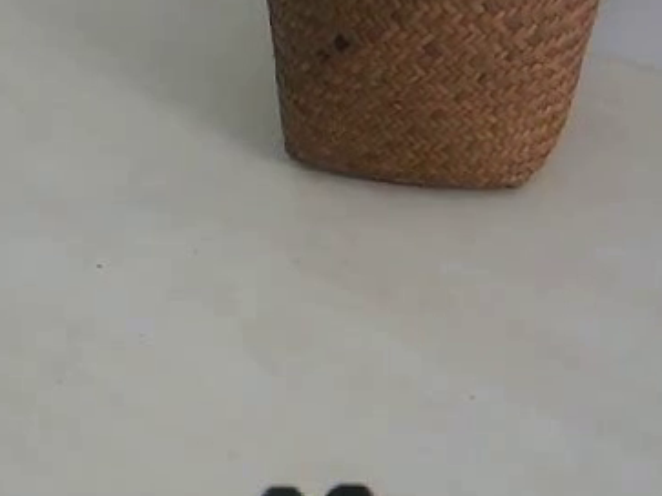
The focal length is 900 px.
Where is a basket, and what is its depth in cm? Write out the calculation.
Pixel: (431, 39)
Edges: (274, 49), (586, 49)
Span in pixels = 586 - 274 = 312 px
Physical span: about 18.8 cm
Depth = focal length * physical span / span in pixels = 900 * 18.8 / 312 = 54.2 cm
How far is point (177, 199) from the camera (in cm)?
58.9
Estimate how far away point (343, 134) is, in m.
0.563
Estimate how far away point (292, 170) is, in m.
0.608
